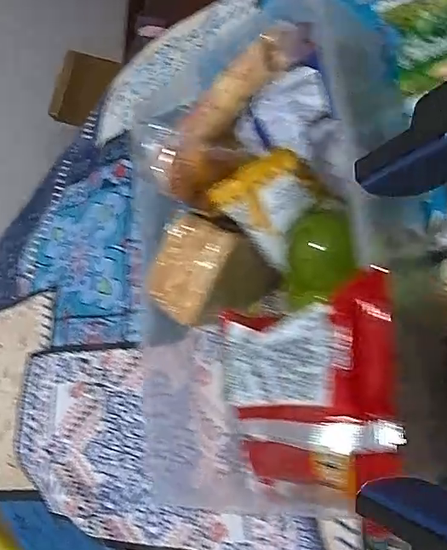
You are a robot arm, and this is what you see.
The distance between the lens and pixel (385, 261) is 20.0 cm.
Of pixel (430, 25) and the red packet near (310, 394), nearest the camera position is the red packet near (310, 394).
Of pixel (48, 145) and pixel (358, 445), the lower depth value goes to pixel (358, 445).
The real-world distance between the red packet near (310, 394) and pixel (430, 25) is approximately 19.9 cm.
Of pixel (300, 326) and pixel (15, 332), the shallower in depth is pixel (300, 326).
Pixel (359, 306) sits 17.0 cm from the camera.
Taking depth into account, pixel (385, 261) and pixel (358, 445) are 7.5 cm apart.
